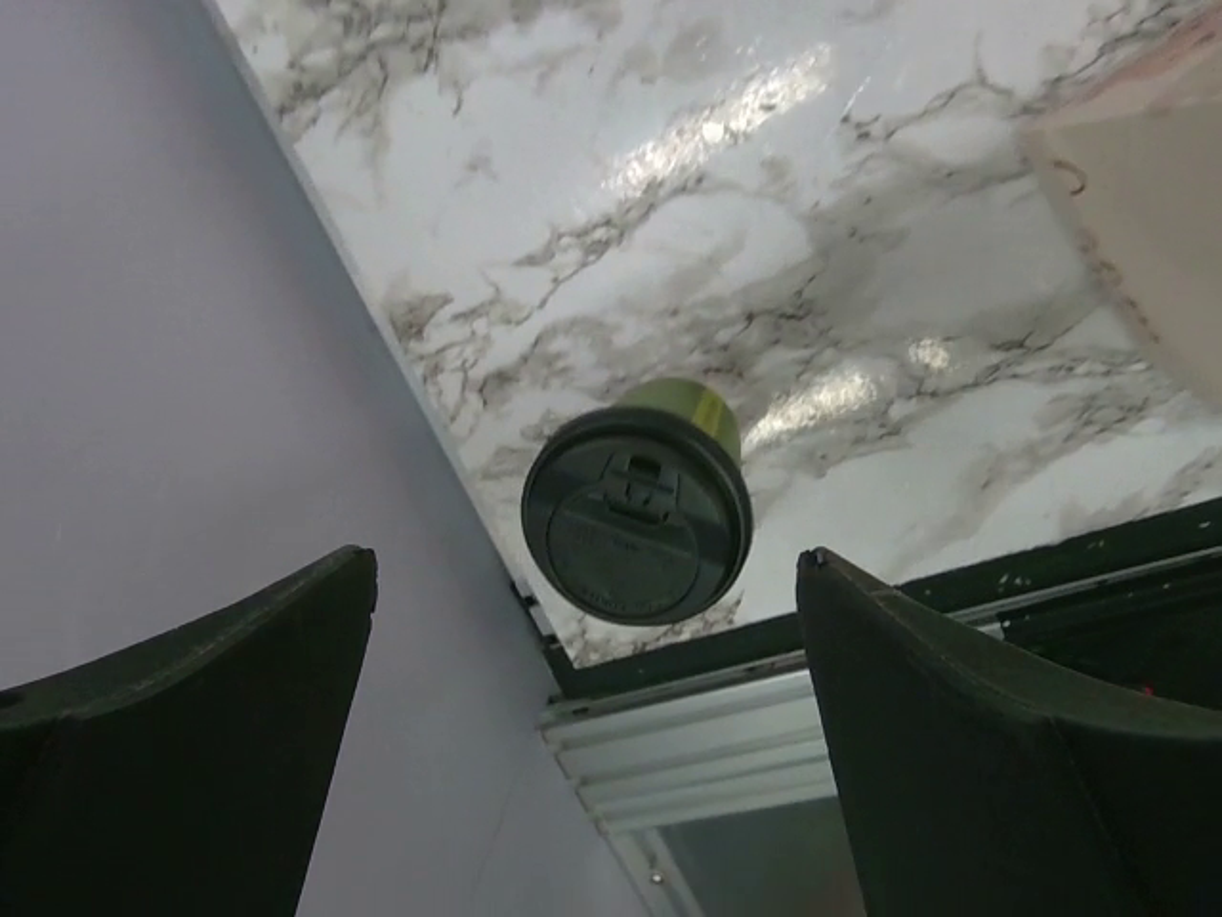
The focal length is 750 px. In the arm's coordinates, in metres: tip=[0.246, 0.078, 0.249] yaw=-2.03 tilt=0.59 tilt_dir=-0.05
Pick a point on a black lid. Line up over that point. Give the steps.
Black lid: at (634, 497)
Where the gripper would land: (728, 348)
Gap right in the picture: about -0.018 m
Gap up in the picture: about -0.033 m
Picture right, in the arm's axes = (cos(yaw), sin(yaw)) = (cos(-2.03), sin(-2.03)) = (-0.443, -0.896)
Picture up, in the arm's axes = (-sin(yaw), cos(yaw)) = (0.896, -0.443)
Move = gap right * picture right + gap up * picture up = -0.018 * (-0.443, -0.896) + (-0.033) * (0.896, -0.443) = (-0.022, 0.031) m
Goal = tip + move = (0.246, 0.078) + (-0.022, 0.031) = (0.224, 0.109) m
Length of the move = sqrt((-0.022)^2 + 0.031^2) = 0.038 m
Lined up before moving (within 0.02 m)? 0.038 >= 0.02, so no
